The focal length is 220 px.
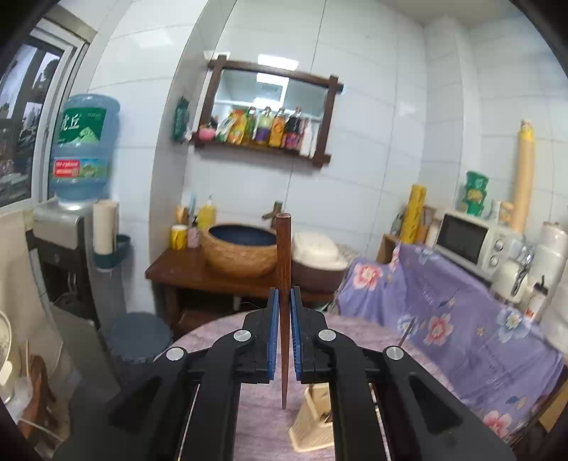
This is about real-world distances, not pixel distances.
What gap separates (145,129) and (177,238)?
551 mm

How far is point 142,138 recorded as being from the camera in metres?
0.650

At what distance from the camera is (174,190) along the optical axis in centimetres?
97.9

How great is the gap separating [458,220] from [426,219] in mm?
268

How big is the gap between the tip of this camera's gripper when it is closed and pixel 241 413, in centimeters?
36.9

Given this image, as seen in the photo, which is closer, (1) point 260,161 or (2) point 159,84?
(2) point 159,84

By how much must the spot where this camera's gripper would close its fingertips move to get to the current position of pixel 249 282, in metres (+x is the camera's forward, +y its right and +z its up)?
(0.724, -0.140, -0.141)

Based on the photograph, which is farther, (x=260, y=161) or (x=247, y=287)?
(x=260, y=161)

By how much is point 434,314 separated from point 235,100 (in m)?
1.496

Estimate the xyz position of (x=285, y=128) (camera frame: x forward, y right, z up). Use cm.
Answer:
(101.6, 0.3, 55.9)

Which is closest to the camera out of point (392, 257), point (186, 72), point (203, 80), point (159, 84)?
point (159, 84)

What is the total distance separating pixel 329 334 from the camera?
0.274ft

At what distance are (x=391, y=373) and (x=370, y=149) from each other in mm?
1372

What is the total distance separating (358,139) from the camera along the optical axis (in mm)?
1168

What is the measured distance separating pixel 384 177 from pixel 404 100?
0.604m

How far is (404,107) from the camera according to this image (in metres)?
1.128

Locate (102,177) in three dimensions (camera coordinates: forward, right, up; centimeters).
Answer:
(58.2, -68.8, 22.9)

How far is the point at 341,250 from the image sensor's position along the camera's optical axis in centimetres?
116.7

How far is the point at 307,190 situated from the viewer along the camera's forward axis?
121.9cm

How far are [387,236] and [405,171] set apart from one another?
466 millimetres

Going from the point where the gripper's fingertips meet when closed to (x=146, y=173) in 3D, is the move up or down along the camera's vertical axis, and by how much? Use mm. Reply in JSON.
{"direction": "up", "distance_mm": 284}

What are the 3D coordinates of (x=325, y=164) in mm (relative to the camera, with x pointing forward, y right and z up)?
(1185, 229, 425)

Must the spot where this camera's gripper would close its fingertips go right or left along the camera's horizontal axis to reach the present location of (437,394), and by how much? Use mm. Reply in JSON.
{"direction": "right", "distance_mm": 49}

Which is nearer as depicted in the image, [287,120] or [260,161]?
[287,120]

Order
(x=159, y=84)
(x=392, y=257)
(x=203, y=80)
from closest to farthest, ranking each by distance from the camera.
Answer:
1. (x=159, y=84)
2. (x=203, y=80)
3. (x=392, y=257)

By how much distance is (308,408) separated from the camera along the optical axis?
0.759 ft

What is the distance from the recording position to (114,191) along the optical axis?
2.245 feet
